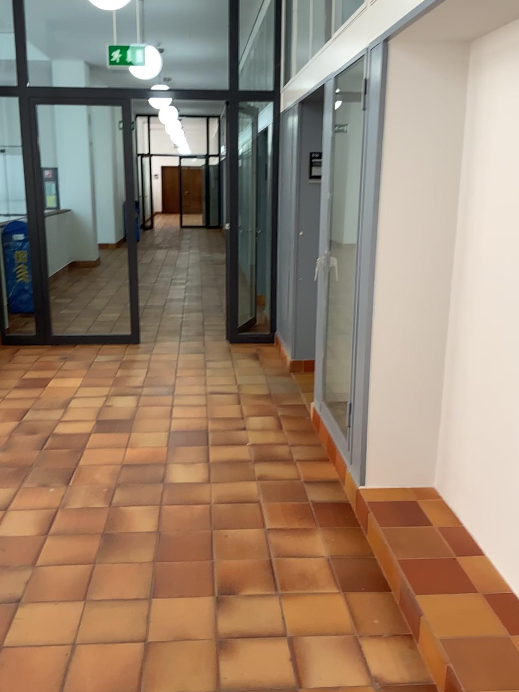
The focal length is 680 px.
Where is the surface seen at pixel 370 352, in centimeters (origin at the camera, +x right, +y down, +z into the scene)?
(52, 3, 321)

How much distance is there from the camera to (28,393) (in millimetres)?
4961

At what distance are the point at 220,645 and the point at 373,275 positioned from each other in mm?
1713

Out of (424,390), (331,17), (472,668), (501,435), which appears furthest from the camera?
(331,17)

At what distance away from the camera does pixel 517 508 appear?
8.10 ft

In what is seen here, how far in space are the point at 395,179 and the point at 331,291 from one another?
846 mm

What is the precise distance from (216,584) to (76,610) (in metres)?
0.55

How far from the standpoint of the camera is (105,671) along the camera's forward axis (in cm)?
223

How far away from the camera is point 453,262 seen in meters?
3.09

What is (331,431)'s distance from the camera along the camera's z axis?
4061 millimetres

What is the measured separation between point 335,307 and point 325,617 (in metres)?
1.69

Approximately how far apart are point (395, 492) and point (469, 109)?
70.9 inches

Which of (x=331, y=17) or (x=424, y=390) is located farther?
(x=331, y=17)

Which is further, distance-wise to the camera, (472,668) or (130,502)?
(130,502)

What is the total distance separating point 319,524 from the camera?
3.22 meters

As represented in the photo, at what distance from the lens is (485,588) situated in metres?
2.54

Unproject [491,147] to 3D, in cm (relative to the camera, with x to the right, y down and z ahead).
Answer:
(91, -78, 268)

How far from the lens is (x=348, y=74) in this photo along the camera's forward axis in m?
3.26

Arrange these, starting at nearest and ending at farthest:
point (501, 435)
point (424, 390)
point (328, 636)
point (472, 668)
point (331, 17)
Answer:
1. point (472, 668)
2. point (328, 636)
3. point (501, 435)
4. point (424, 390)
5. point (331, 17)

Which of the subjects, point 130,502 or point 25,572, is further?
point 130,502

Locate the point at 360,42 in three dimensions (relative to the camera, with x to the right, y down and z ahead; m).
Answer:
(0.45, -1.35, 3.02)

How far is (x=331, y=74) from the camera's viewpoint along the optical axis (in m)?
3.47

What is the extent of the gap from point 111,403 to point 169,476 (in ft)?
4.14
